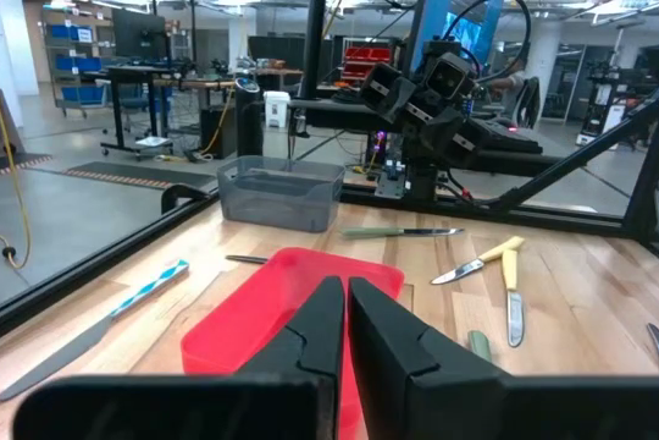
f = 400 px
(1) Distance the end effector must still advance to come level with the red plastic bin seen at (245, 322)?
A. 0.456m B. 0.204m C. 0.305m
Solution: B. 0.204m
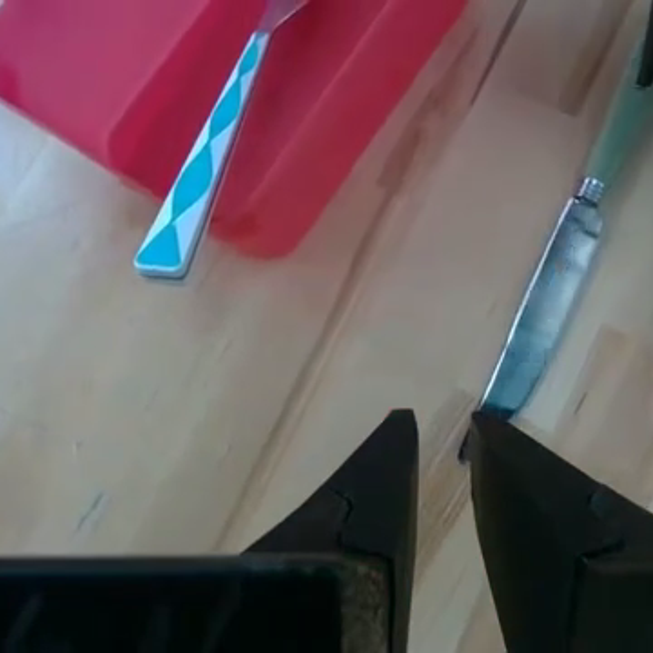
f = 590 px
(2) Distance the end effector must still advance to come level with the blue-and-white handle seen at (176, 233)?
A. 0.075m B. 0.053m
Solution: A. 0.075m
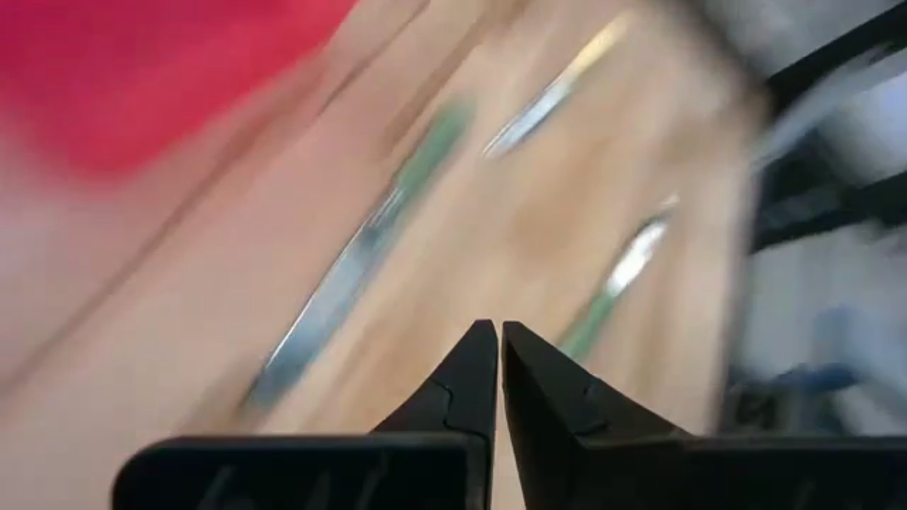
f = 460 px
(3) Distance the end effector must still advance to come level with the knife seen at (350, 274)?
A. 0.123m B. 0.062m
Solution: A. 0.123m
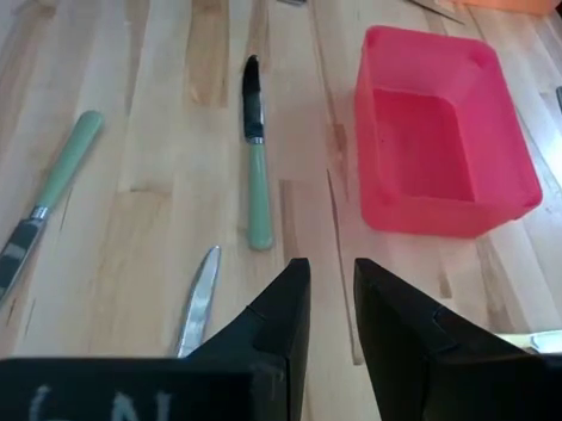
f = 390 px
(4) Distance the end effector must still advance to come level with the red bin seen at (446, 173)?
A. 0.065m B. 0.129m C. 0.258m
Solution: C. 0.258m
